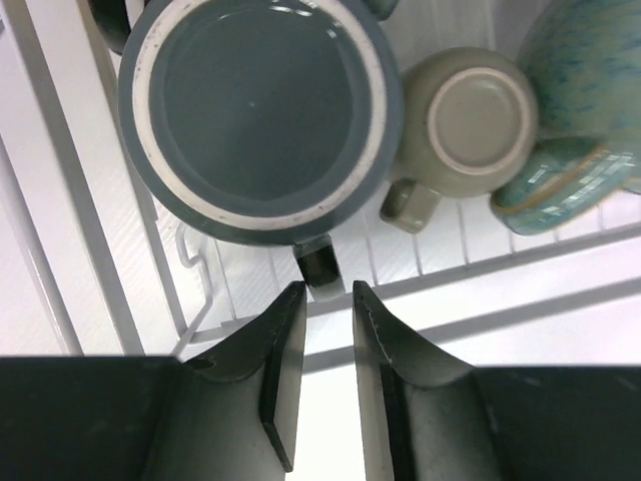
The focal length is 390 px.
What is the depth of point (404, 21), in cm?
19.7
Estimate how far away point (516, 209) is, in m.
0.159
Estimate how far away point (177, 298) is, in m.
0.254
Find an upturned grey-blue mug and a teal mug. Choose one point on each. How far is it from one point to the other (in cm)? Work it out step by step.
Upturned grey-blue mug: at (260, 105), depth ≈ 11.2 cm
Teal mug: at (586, 90), depth ≈ 13.5 cm
Offset in the image plane ≈ 11.1 cm
Depth offset = 13.5 - 11.2 = 2.3 cm
Total distance = sqrt(offset in the image plane^2 + depth offset^2) = sqrt(11.1^2 + 2.3^2) = 11.3 cm
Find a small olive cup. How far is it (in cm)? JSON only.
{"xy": [476, 120], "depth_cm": 14.6}
